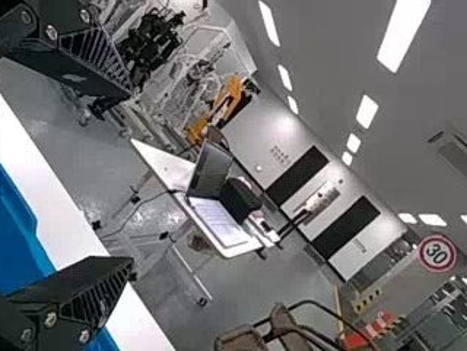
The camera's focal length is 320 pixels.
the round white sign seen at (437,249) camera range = 425 centimetres
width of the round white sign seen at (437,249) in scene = 47 centimetres
